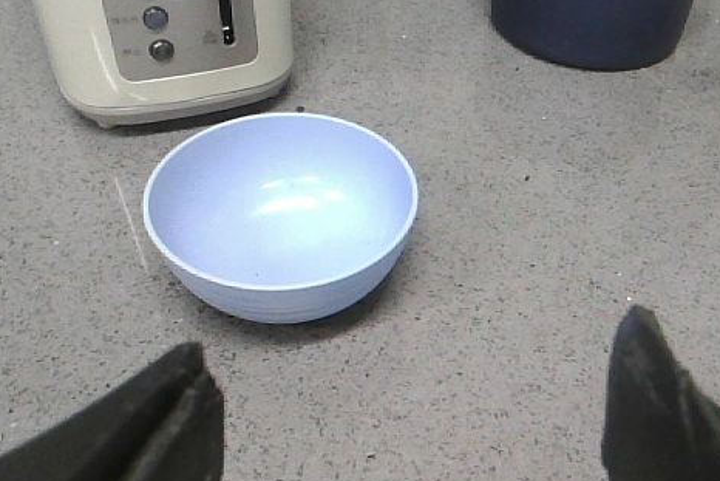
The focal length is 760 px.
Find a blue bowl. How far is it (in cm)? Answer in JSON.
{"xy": [280, 214], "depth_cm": 42.9}
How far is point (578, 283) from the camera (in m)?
0.42
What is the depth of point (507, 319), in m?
0.40
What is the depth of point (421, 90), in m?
0.55
